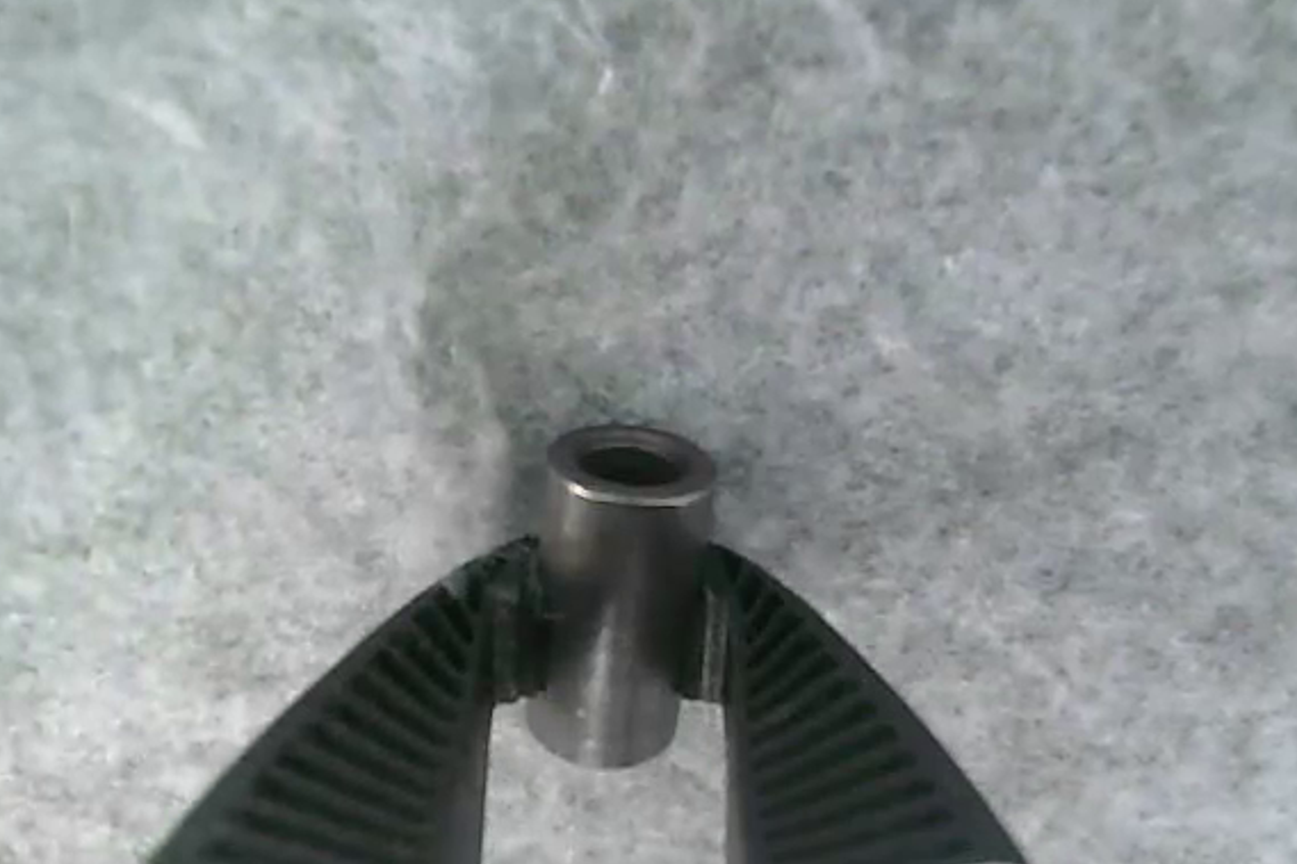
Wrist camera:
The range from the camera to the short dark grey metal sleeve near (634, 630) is 11.2 cm.
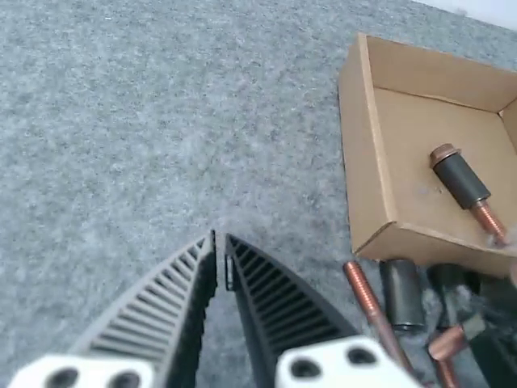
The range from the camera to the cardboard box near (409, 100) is 32.1 cm.
